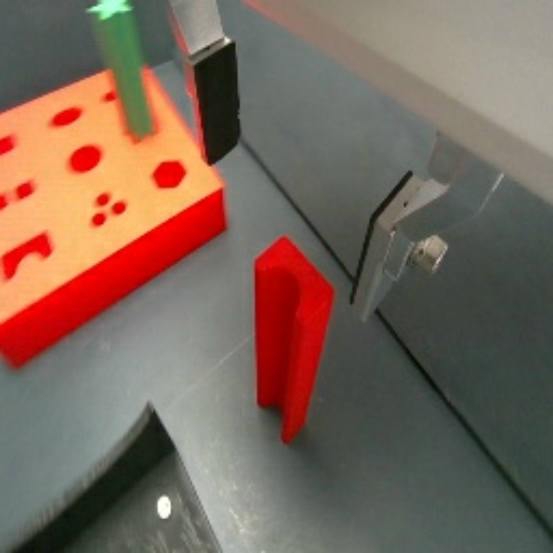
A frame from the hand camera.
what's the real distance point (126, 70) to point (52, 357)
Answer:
Around 21.8 cm
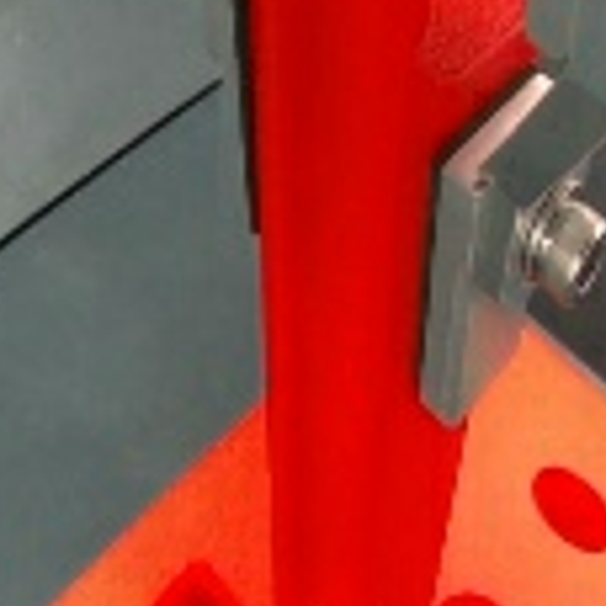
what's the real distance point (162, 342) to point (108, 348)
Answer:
Around 2.8 cm
